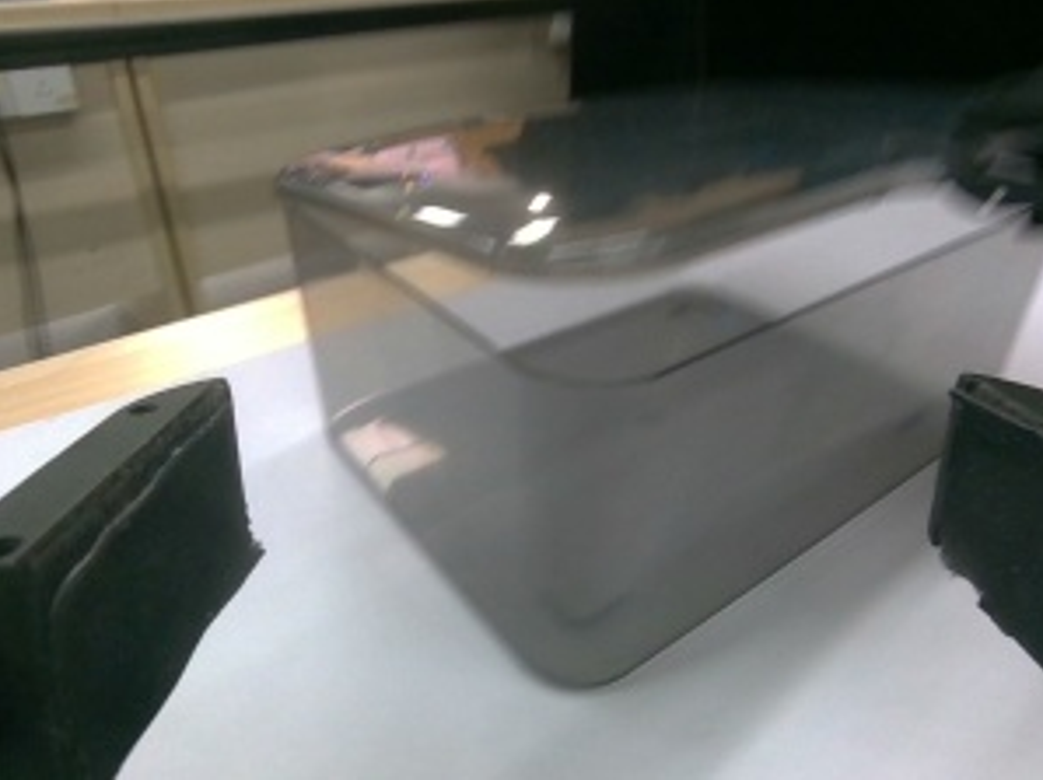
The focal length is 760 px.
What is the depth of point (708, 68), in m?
1.413
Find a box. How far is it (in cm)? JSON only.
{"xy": [656, 295], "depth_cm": 40.2}
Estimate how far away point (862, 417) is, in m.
0.224
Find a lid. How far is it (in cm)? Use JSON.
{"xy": [498, 190], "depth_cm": 23.3}
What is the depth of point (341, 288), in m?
0.227
